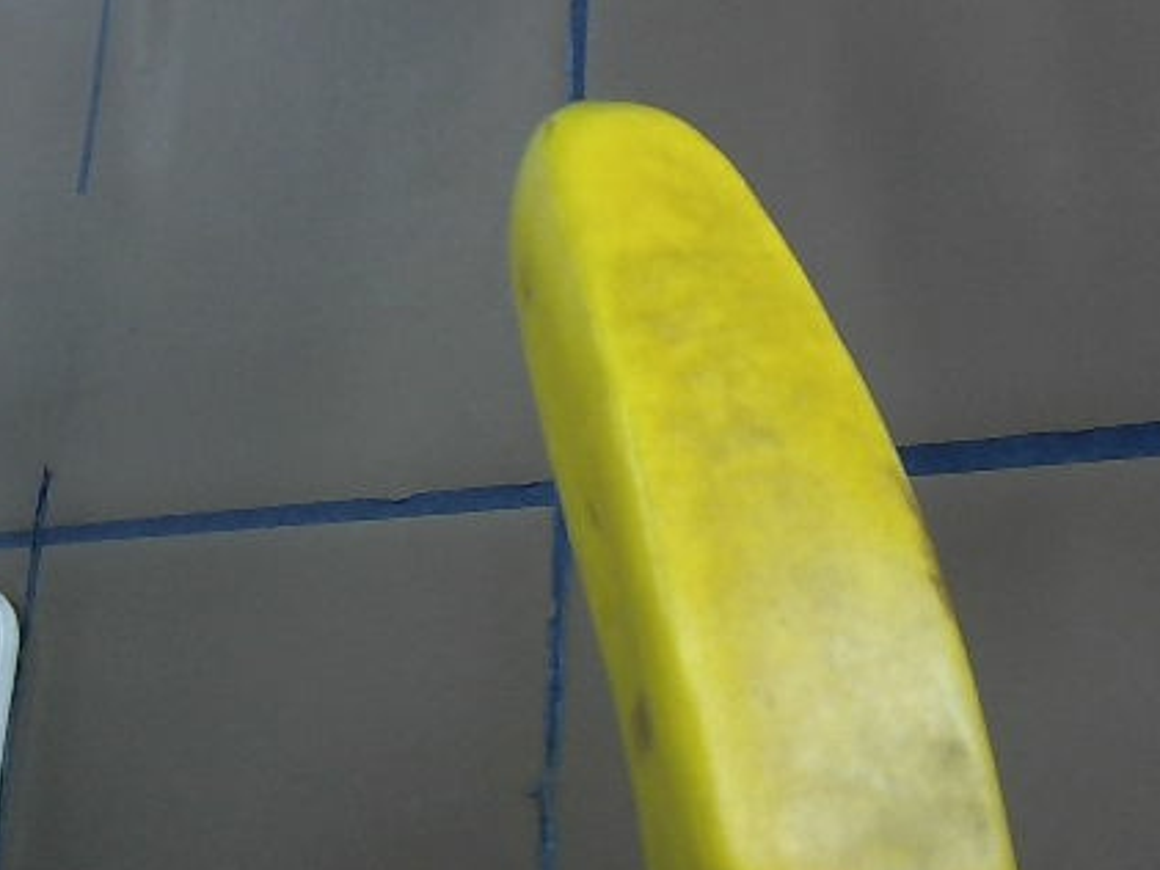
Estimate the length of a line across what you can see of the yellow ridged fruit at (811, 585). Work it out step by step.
Physical span: about 3.7 cm
Edge pixels: (598, 631), (932, 559)
Span in pixels = sqrt((932 - 598)^2 + (631 - 559)^2) = 342 px
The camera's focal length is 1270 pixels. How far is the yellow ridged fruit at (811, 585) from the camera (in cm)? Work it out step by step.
Distance = focal length * physical span / span in pixels = 1270 * 3.7 / 342 = 13.7 cm
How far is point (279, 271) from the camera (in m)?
0.63
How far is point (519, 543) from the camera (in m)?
0.50
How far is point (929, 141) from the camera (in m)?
0.43
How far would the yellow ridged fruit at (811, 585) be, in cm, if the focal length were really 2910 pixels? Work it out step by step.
Distance = focal length * physical span / span in pixels = 2910 * 3.7 / 342 = 31.5 cm
